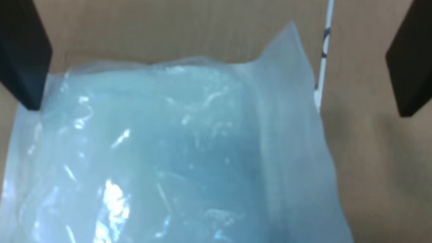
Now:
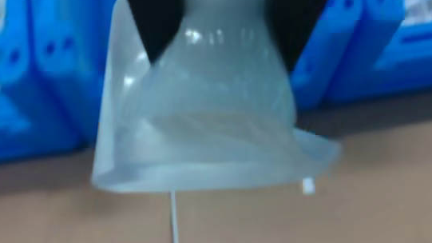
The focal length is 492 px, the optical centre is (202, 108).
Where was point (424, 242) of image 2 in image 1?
out of view
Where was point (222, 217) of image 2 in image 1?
out of view
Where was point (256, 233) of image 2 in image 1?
out of view
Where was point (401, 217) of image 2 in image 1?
out of view
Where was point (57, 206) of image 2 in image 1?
out of view
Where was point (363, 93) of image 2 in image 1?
out of view
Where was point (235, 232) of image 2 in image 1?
out of view
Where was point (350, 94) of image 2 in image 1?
out of view
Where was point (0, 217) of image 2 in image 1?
out of view
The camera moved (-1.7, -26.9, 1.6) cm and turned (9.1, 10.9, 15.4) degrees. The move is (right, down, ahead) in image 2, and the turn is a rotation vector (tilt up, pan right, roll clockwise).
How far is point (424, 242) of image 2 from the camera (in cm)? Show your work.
Same point in image 1: out of view, so can't triangulate
Estimated depth ≈ 27.1 cm
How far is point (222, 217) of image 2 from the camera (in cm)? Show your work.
Same point in image 1: out of view, so can't triangulate
Estimated depth ≈ 28.5 cm
